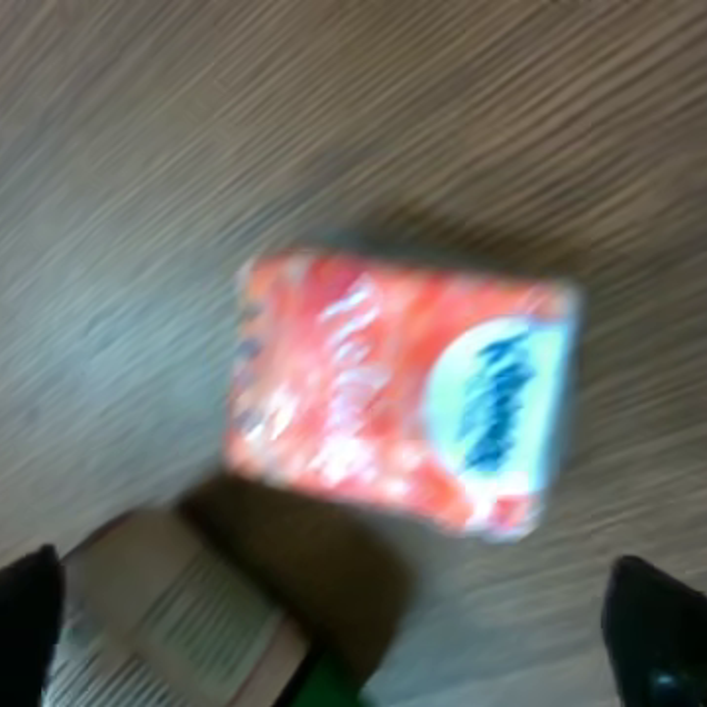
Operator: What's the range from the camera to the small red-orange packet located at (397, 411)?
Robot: 134 mm.
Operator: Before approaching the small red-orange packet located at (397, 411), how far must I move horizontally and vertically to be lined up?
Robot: 13 mm right and 4 mm up.
